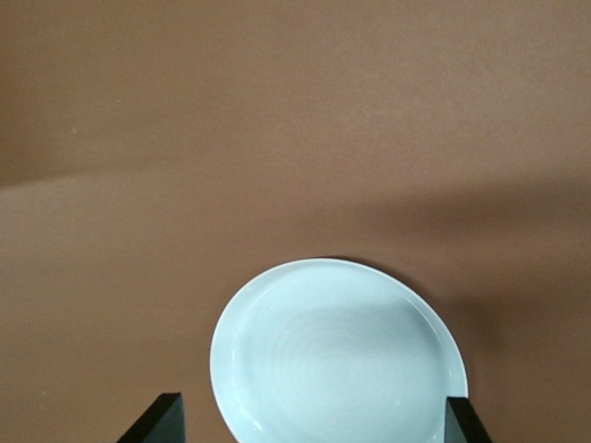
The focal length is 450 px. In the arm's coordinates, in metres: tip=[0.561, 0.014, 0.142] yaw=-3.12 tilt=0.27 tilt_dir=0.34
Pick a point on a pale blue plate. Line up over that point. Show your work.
Pale blue plate: at (336, 367)
Where the gripper would land: (383, 294)
Error right in the image: about -0.035 m
Error up in the image: about -0.059 m
Image right, in the arm's axes = (cos(yaw), sin(yaw)) = (cos(-3.12), sin(-3.12)) = (-1.000, -0.022)
Image up, in the arm's axes = (-sin(yaw), cos(yaw)) = (0.022, -1.000)
Move = error right * image right + error up * image up = -0.035 * (-1.000, -0.022) + (-0.059) * (0.022, -1.000) = (0.034, 0.060) m
New position = tip + move = (0.561, 0.014) + (0.034, 0.060) = (0.595, 0.074) m
Length of the move = sqrt(0.034^2 + 0.060^2) = 0.069 m
Lined up before moving (within 0.02 m)? 0.069 >= 0.02, so no
